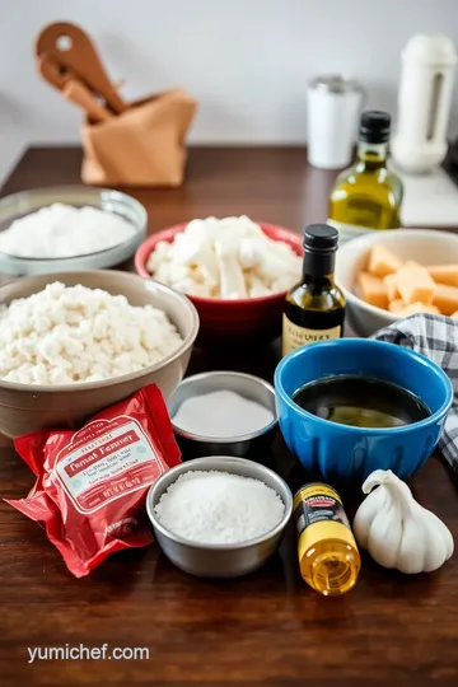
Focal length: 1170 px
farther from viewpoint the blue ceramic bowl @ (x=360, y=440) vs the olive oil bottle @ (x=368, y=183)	the olive oil bottle
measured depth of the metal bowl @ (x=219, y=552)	83 cm
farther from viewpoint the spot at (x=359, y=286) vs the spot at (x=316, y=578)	the spot at (x=359, y=286)
